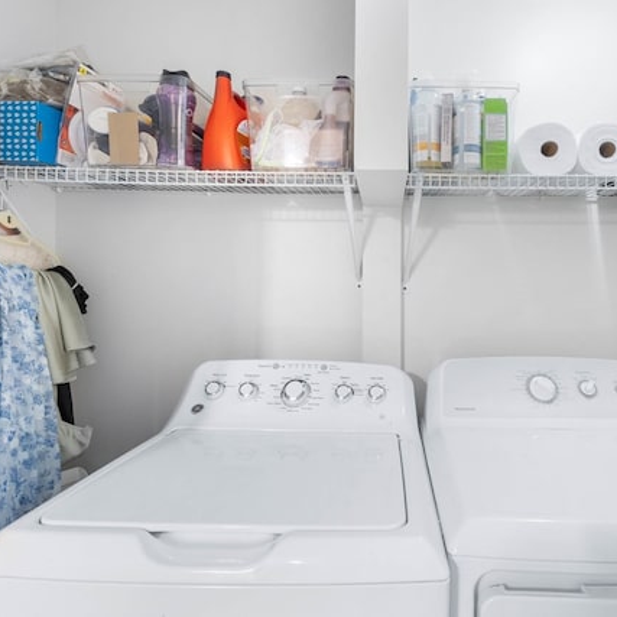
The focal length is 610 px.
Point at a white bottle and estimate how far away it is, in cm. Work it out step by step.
Pixel: (335, 127)
Edge pixels: (330, 168), (343, 75)
Size in pixels = sqrt((343 - 330)^2 + (168 - 75)^2) = 94 px
Actual size: about 21.9 cm
Distance = focal length * actual size / size in pixels = 610 * 21.9 / 94 = 142.1 cm
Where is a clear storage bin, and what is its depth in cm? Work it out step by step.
Pixel: (124, 122)
Edge pixels: (64, 123), (205, 120)
Size in pixels = sqrt((205 - 64)^2 + (123 - 120)^2) = 141 px
Actual size: about 33.1 cm
Distance = focal length * actual size / size in pixels = 610 * 33.1 / 141 = 143.2 cm
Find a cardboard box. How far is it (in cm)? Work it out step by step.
Pixel: (28, 132)
Edge pixels: (25, 101), (31, 164)
Size in pixels = sqrt((31 - 25)^2 + (164 - 101)^2) = 63 px
Actual size: about 14.6 cm
Distance = focal length * actual size / size in pixels = 610 * 14.6 / 63 = 141.4 cm
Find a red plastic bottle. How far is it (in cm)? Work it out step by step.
Pixel: (223, 129)
Edge pixels: (223, 169), (224, 71)
Size in pixels = sqrt((224 - 223)^2 + (169 - 71)^2) = 98 px
Actual size: about 23.9 cm
Distance = focal length * actual size / size in pixels = 610 * 23.9 / 98 = 148.8 cm
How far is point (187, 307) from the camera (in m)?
1.75
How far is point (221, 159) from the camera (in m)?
1.47
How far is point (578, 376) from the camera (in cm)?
150.0
